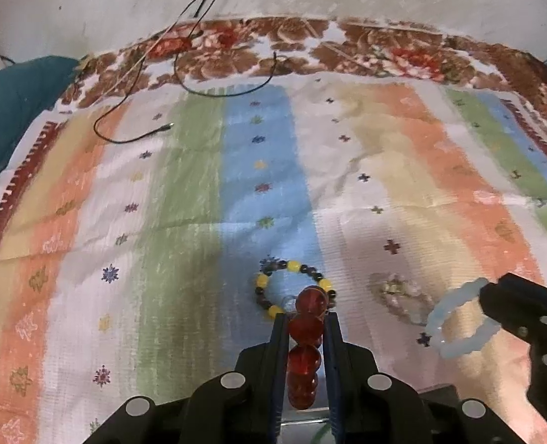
What's the camera depth reading for the point at (61, 337)?
(A) 26.9 centimeters
(B) 103.6 centimeters
(C) 66.1 centimeters
(D) 42.2 centimeters
A
The point at (306, 312) is how far from the camera?
(A) 5.5 centimeters
(B) 11.8 centimeters
B
I need to know if the point at (170, 214) is closer than 90 centimeters to the camera.
(A) Yes
(B) No
A
Please report the distance between the lens and the point at (203, 340).
(A) 27.5 centimeters
(B) 14.6 centimeters
A
Which of the two, the point at (203, 134) or the point at (471, 378), is further from the camera?
(A) the point at (471, 378)
(B) the point at (203, 134)
B
How far from the camera would you say the point at (350, 255) is?
(A) 20.4 centimeters
(B) 12.4 centimeters
(C) 7.6 centimeters
(D) 33.4 centimeters
D
Estimate the distance that separates the point at (471, 378) and the point at (203, 134).
(A) 13.9 centimeters
(B) 97.8 centimeters
(C) 26.6 centimeters
(D) 51.0 centimeters
D
What is the direct line distance between the point at (61, 337) and the point at (170, 214)?
(A) 198.1 centimeters
(B) 20.7 centimeters
(C) 93.3 centimeters
(D) 43.9 centimeters
B
